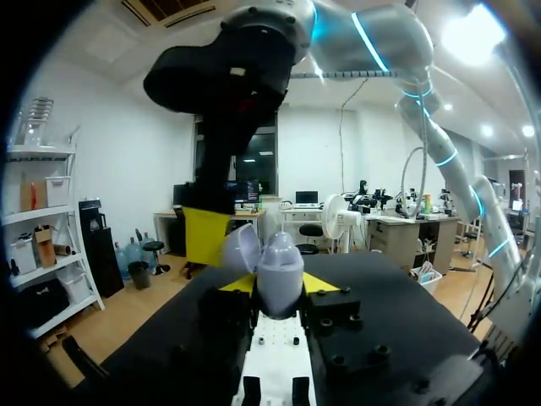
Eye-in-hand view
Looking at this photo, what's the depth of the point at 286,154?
Around 284.4 centimeters.
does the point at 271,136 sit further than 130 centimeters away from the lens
yes
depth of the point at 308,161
Roughly 280.7 centimeters from the viewpoint.
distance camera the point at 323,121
271.7 centimeters, roughly.
